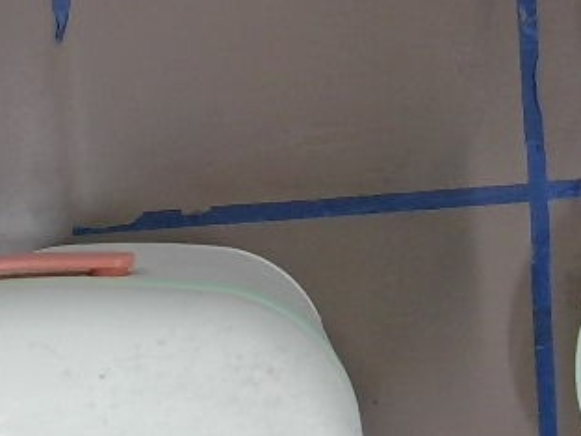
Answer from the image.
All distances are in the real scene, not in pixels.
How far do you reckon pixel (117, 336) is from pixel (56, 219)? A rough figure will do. 190 mm
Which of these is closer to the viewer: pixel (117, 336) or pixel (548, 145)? pixel (117, 336)
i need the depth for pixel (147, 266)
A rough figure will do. 347 mm
